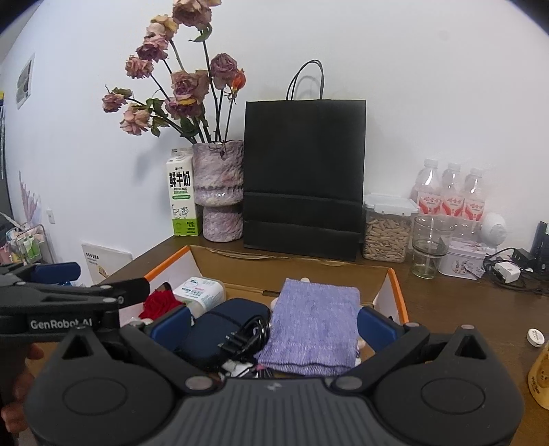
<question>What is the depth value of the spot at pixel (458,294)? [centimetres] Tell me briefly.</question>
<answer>The spot at pixel (458,294) is at a depth of 38.4 cm.</answer>
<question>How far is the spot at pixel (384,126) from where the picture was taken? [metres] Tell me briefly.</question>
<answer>The depth of the spot at pixel (384,126) is 0.497 m.</answer>
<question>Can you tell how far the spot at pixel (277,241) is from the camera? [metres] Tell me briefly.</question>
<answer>The spot at pixel (277,241) has a depth from the camera of 0.561 m.</answer>
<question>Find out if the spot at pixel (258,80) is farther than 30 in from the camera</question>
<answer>No</answer>
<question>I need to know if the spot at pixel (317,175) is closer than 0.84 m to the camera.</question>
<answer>Yes</answer>
